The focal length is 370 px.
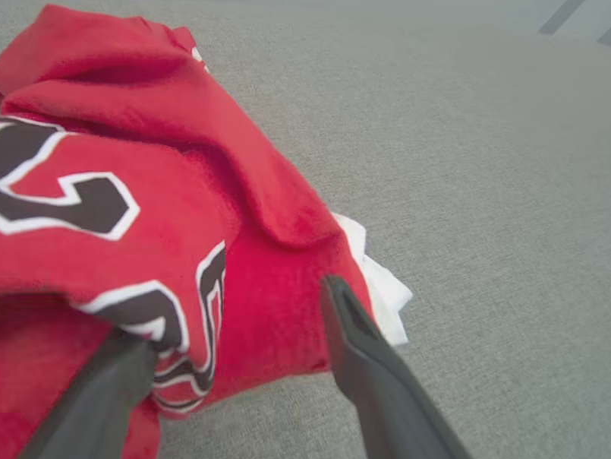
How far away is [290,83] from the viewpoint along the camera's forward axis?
0.804 feet

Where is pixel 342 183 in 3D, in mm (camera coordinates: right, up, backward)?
(19, 25, -214)

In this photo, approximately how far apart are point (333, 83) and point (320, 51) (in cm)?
3.6

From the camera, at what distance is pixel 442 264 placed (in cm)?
21.2

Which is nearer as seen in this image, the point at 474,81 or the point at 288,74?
the point at 288,74

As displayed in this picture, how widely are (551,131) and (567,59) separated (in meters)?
0.160

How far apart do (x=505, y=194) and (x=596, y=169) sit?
0.122m

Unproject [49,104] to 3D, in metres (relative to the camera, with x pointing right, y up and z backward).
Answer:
(-0.075, 0.037, -0.099)

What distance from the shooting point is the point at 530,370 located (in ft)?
0.658

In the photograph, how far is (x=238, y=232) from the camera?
123mm

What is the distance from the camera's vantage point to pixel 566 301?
0.776ft

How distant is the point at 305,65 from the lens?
0.858 feet

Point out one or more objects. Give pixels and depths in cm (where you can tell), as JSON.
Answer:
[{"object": "seat", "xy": [512, 216], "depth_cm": 25.5}, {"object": "jersey", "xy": [56, 202]}]

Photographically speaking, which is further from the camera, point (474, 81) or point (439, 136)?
point (474, 81)

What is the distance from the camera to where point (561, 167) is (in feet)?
1.013

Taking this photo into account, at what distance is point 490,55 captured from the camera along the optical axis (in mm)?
371

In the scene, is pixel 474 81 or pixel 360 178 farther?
pixel 474 81

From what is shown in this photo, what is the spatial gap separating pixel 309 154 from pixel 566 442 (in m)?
0.182
